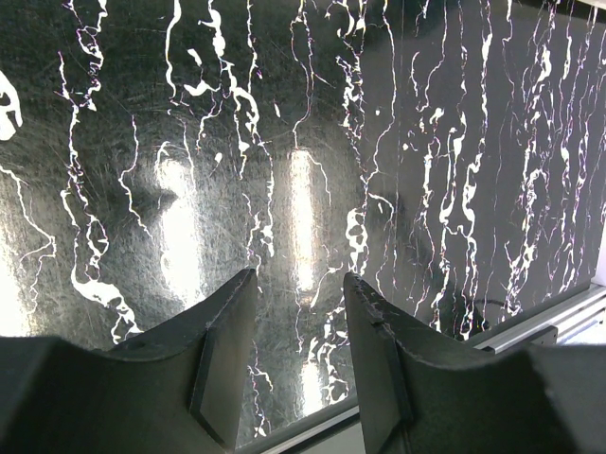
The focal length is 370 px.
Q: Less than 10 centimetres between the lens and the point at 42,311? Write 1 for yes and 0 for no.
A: 0
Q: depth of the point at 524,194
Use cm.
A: Approximately 49.3 centimetres.
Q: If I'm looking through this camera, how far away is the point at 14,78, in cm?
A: Looks like 20.0 centimetres.
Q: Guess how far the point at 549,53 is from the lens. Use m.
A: It's 0.459 metres away.
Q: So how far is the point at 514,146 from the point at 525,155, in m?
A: Around 0.031 metres, point to point.
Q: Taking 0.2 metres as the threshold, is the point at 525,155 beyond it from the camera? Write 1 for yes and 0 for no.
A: 1
